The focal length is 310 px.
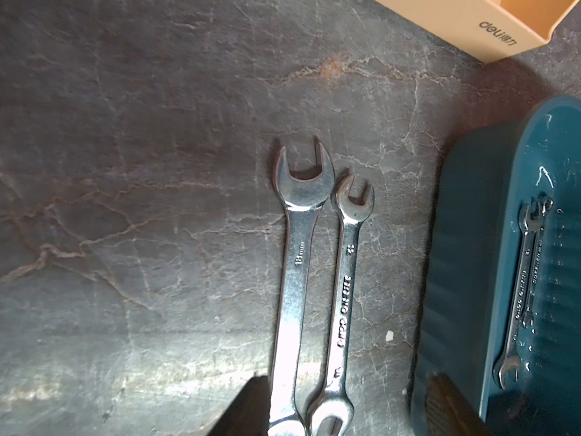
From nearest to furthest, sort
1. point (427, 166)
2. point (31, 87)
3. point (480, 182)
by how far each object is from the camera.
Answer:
1. point (31, 87)
2. point (480, 182)
3. point (427, 166)

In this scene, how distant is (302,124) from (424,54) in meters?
0.10

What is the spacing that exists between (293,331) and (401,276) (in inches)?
3.14

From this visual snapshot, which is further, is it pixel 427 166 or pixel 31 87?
pixel 427 166

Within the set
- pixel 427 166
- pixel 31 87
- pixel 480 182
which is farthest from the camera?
pixel 427 166

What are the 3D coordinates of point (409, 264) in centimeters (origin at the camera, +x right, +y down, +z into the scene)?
(8.2, 3.0, 20.6)

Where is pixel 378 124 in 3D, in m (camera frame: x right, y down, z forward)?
(0.055, -0.054, 0.188)

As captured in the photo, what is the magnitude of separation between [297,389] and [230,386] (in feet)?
0.13

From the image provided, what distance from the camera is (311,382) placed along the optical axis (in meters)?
0.19

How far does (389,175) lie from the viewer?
0.636 feet

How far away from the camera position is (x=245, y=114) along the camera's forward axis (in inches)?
6.43

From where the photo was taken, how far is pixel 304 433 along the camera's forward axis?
18.8 centimetres

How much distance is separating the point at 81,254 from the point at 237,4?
126mm

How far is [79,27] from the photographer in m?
0.14

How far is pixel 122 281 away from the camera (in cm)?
15.4

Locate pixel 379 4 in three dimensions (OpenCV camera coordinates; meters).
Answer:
(0.053, -0.120, 0.180)

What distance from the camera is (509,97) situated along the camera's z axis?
0.735ft

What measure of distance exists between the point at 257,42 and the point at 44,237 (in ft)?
0.40

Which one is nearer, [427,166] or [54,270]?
[54,270]

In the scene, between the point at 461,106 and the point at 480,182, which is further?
the point at 461,106

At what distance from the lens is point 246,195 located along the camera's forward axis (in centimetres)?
16.7

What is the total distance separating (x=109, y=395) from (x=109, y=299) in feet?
0.13

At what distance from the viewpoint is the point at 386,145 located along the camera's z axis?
19.1cm
